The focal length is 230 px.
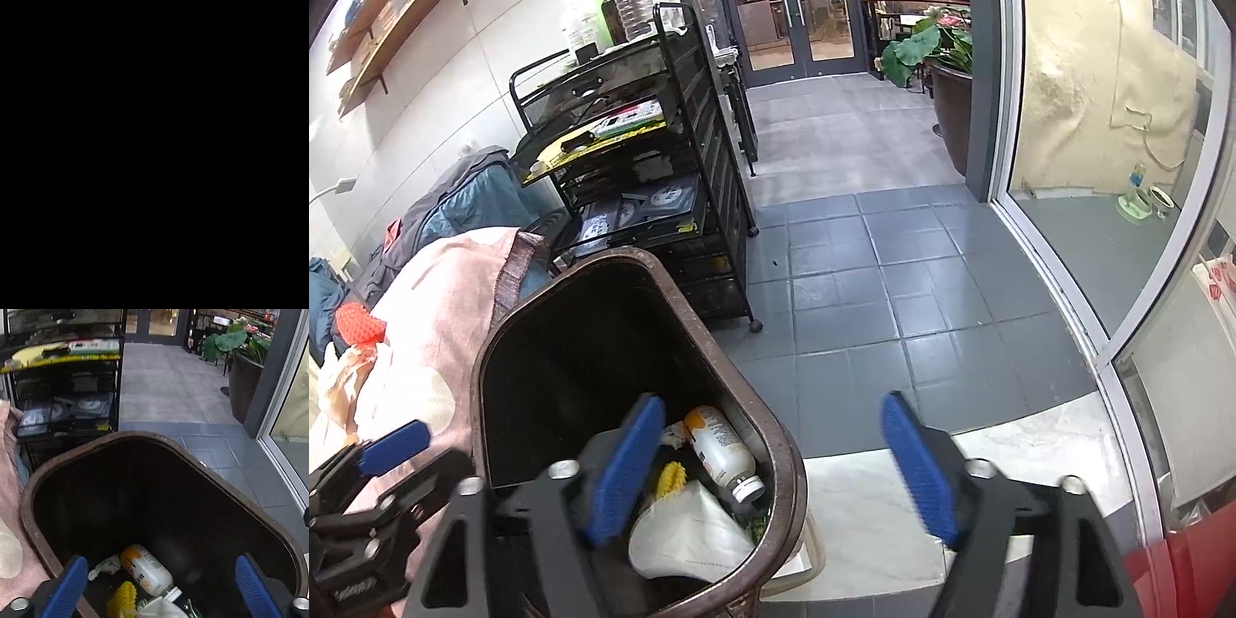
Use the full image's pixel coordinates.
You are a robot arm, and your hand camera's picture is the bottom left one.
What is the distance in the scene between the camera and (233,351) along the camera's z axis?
1.74 meters

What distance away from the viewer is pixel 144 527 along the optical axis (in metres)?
0.43

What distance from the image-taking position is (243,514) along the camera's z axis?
0.25m

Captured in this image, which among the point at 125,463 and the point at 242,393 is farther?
the point at 242,393

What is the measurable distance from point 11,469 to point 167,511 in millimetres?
239

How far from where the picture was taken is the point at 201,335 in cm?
357.9

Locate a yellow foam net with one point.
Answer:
(121, 601)

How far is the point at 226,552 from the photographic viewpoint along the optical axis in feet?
0.98

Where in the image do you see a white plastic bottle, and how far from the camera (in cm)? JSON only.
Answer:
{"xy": [146, 569], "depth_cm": 41.3}

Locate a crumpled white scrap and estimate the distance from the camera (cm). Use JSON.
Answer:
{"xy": [105, 567], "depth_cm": 44.4}

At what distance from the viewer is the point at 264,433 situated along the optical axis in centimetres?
149.7

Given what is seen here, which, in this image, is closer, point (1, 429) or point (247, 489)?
point (1, 429)

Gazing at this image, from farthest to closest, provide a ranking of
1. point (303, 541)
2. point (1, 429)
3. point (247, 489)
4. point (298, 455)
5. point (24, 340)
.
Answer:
1. point (298, 455)
2. point (247, 489)
3. point (303, 541)
4. point (24, 340)
5. point (1, 429)

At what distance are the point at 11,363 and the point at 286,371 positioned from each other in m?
1.38

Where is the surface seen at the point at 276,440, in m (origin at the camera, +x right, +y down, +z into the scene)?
(0.838, -0.182, 1.464)

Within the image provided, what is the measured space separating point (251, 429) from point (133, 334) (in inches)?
127.60

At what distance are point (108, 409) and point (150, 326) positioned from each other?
3784 mm

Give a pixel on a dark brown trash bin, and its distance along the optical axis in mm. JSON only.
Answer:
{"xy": [162, 506], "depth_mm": 368}

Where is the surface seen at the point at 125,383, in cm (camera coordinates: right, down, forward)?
(-30.8, -86.9, 240.2)

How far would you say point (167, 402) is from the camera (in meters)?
2.11

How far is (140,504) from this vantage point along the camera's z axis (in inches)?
15.38
